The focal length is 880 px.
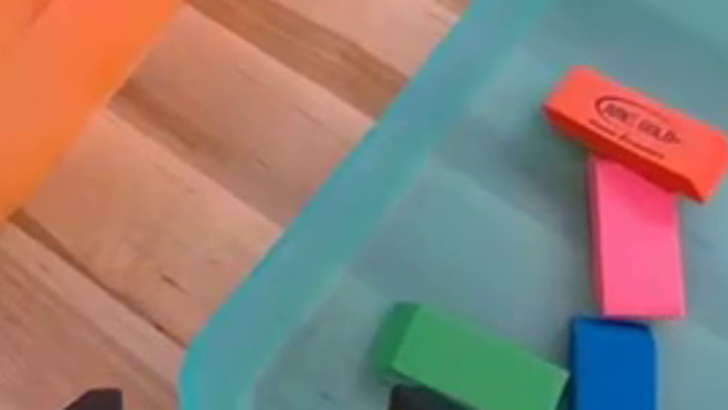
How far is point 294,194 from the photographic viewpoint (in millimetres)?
266

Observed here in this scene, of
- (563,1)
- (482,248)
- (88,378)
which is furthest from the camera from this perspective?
(563,1)

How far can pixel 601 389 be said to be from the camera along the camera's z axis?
246mm

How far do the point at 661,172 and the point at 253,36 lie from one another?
0.124m

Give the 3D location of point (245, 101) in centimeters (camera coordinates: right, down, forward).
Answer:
(-3.7, -3.2, 27.5)

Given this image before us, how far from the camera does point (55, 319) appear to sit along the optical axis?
0.246 m

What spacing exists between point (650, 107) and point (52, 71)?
0.564ft

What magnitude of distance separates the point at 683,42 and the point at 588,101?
43 mm

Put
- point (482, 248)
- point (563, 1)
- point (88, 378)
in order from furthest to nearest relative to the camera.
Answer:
1. point (563, 1)
2. point (482, 248)
3. point (88, 378)

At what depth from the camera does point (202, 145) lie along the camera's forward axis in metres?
0.269

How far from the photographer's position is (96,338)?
24.5 cm

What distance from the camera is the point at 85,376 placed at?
0.242 m

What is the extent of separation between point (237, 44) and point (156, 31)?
0.088ft

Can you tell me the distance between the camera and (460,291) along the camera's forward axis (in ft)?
0.854

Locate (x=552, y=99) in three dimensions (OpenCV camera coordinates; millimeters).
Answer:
(52, -30, 270)

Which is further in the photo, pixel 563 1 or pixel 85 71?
pixel 563 1

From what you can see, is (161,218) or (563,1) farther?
(563,1)

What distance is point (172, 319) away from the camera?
0.250 metres

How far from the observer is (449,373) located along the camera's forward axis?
0.245 m

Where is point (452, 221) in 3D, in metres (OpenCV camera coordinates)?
(0.024, 0.005, 0.267)

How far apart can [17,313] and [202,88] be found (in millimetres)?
90

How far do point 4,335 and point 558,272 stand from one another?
0.528 feet
